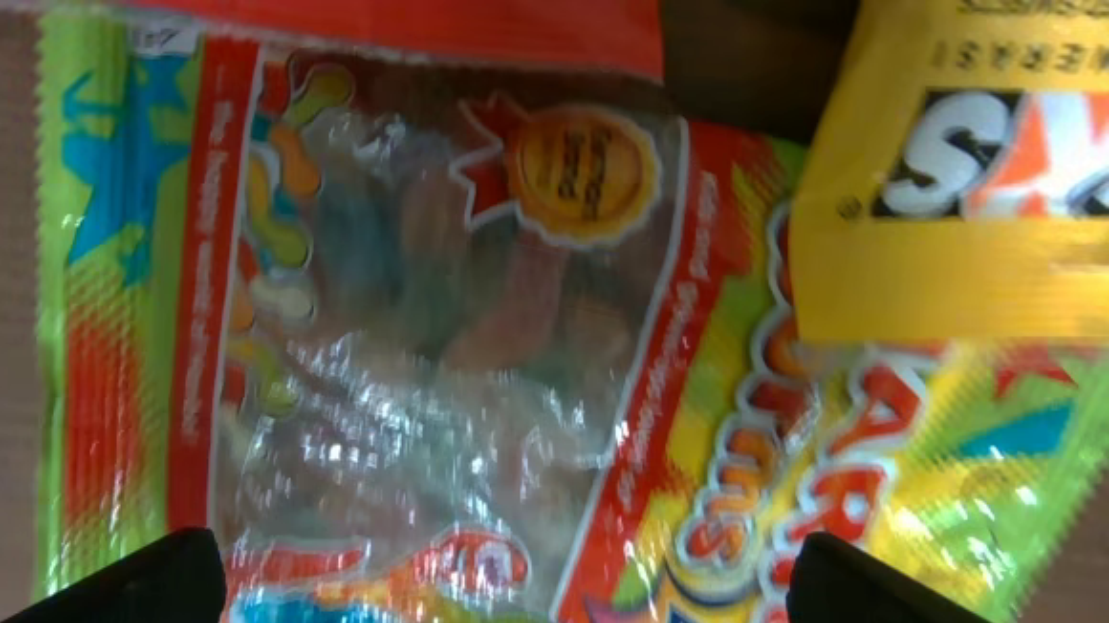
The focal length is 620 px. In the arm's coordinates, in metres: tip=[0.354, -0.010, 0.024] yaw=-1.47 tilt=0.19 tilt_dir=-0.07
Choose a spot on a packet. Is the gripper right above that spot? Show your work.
Packet: pixel (511, 499)
Spot straight below the gripper: (492, 471)
Error right in the image ≈ 0.004 m
Error up in the image ≈ -0.006 m
Image right, in the arm's axes = (cos(yaw), sin(yaw)) = (cos(-1.47), sin(-1.47)) = (0.101, -0.995)
Image up, in the arm's axes = (-sin(yaw), cos(yaw)) = (0.995, 0.101)
Move = error right × image right + error up × image up = 0.004 × (0.101, -0.995) + (-0.006) × (0.995, 0.101) = (-0.006, -0.005) m
New position = tip + move = (0.354, -0.010) + (-0.006, -0.005) = (0.348, -0.015) m
Distance to move = √((-0.006)² + (-0.005)²) = 0.008 m
Lined up (within 0.02 m)? 0.008 < 0.02, so yes
